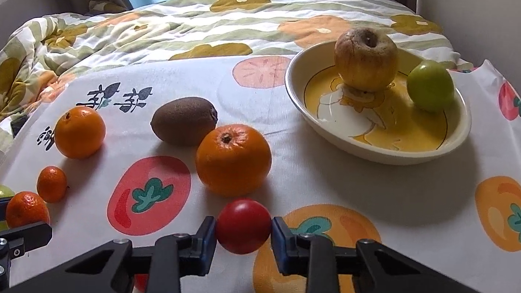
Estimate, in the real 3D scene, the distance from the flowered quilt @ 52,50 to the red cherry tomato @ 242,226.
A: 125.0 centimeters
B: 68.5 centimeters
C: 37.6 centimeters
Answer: A: 125.0 centimeters
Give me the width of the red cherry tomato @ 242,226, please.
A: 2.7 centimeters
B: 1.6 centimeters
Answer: A: 2.7 centimeters
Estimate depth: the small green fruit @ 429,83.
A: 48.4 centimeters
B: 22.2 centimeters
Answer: B: 22.2 centimeters
